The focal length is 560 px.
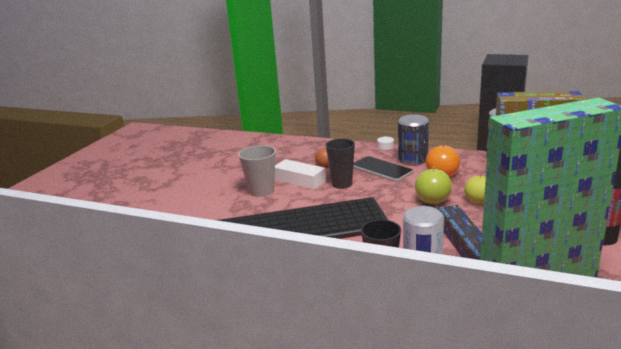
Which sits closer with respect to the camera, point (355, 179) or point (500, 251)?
point (500, 251)

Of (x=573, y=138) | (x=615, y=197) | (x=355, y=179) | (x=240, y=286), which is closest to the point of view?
(x=573, y=138)

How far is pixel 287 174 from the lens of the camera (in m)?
1.340

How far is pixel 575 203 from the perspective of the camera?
0.833m

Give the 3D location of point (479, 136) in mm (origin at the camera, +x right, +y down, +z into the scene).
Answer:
(841, -191, 2799)

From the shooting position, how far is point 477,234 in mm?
1013

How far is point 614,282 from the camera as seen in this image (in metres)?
0.653

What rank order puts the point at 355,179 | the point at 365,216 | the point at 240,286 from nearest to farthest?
the point at 240,286, the point at 365,216, the point at 355,179

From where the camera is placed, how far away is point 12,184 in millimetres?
2390

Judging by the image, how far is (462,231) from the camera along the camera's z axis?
102.5 cm

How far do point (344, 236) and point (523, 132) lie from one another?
0.448 metres

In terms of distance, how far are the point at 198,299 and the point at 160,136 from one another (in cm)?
89.3

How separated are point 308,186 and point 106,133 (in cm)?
110.1

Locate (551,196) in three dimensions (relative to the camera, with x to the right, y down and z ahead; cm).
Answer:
(34.7, 3.1, 81.3)

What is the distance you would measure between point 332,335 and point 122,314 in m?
0.405

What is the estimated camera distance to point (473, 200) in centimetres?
117.5

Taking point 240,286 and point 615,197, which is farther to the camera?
point 615,197

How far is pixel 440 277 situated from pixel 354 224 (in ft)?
1.339

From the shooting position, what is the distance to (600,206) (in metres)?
0.851

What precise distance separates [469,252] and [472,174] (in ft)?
1.258

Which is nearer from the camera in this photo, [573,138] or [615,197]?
[573,138]

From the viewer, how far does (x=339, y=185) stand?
1297mm

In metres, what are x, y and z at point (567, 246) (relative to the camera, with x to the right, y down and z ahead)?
(0.394, 0.110, 0.863)
